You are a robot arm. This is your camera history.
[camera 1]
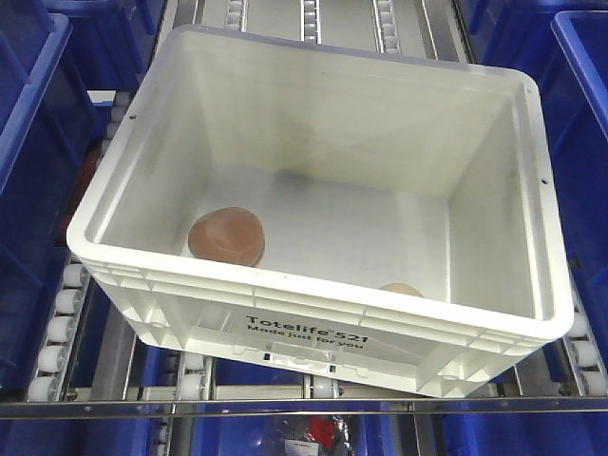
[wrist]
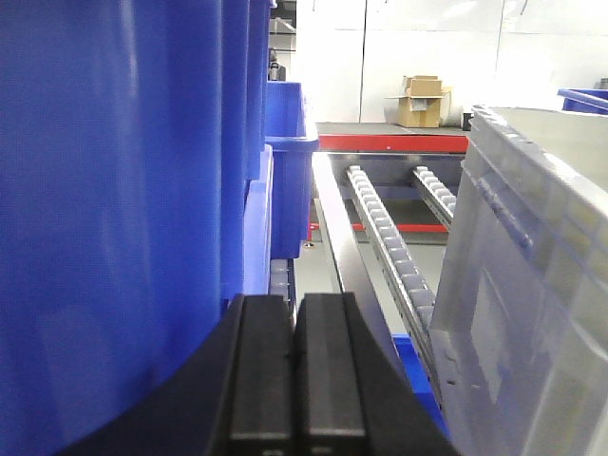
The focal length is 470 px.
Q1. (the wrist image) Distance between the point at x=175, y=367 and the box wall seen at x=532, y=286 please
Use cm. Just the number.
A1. 20.1

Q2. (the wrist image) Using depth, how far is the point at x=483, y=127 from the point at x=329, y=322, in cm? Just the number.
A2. 30.2

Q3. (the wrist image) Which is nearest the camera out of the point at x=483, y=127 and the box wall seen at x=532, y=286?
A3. box wall seen at x=532, y=286

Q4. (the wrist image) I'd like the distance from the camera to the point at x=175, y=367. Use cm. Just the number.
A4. 15.6

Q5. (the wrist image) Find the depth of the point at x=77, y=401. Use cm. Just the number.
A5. 12.3

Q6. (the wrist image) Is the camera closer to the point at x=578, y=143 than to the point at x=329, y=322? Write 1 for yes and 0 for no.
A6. 0

